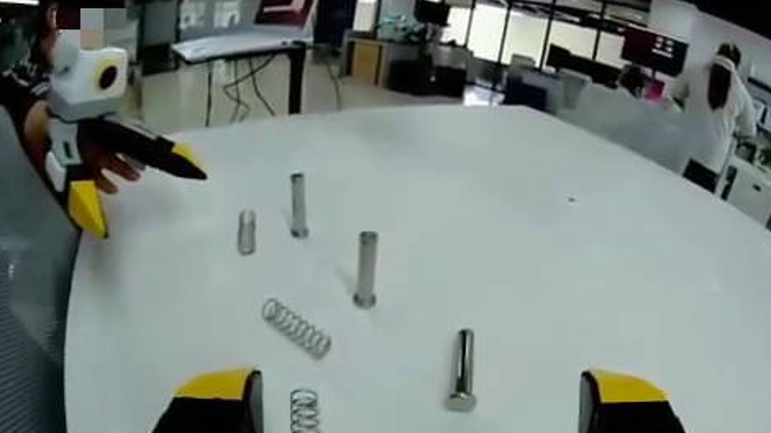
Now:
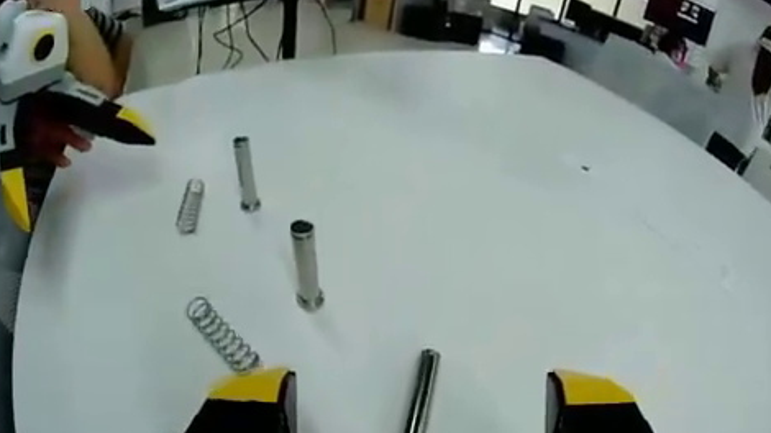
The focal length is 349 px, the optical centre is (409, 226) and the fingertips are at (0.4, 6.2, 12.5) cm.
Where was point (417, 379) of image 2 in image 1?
[458, 349]
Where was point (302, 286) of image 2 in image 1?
[361, 287]
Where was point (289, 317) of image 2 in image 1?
[347, 313]
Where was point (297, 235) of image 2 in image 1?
[365, 241]
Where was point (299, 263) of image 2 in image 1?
[361, 266]
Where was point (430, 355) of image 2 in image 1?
[465, 333]
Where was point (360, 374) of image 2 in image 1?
[411, 350]
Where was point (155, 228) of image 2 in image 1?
[213, 250]
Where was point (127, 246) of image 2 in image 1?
[187, 264]
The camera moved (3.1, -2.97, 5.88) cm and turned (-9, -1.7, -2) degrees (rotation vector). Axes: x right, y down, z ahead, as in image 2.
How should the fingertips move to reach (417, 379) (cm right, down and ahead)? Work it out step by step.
In image 1: (458, 349)
Lens distortion: small
Corrected for the turn = (458, 349) rotated by (9, 1.7, 2) degrees = (463, 292)
Disparity in y = 292 − 379 = -87 px
Pixels from centre = 292 − 226 = 66 px
Depth = (focal length × move down − pixels from centre × move ahead) ÷ disparity = (349 × (-2.97) − 66 × 5.88) ÷ (-87) = (-1036.53 − 388.08) ÷ (-87) = -1424.61 ÷ (-87) = 16.4 cm
Right of the camera ≈ 0.4 cm
Down from the camera ≈ 7.8 cm
Offset = (right, down, depth) − fingertips = (0.4, 7.8, 16.4) − (0.4, 6.2, 12.5) = (0.0, 1.6, 3.9) cm
Between the fingers? no
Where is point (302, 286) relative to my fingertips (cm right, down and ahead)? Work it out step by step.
In image 1: (361, 287)
Lens distortion: small
Corrected for the turn = (361, 287) rotated by (9, 1.7, 2) degrees = (371, 230)
Disparity in x = 371 − 302 = 69 px
Pixels from centre = 371 − 409 = -38 px
Depth = (focal length × move right − pixels from centre × move ahead) ÷ disparity = (349 × 3.1 − (-38) × 5.88) ÷ 69 = (1081.9 − (-223.44)) ÷ 69 = 1305.34 ÷ 69 = 18.9 cm
Right of the camera ≈ -6.0 cm
Down from the camera ≈ 3.4 cm
Offset = (right, down, depth) − fingertips = (-6.0, 3.4, 18.9) − (0.4, 6.2, 12.5) = (-6.4, -2.8, 6.4) cm
Between the fingers? no
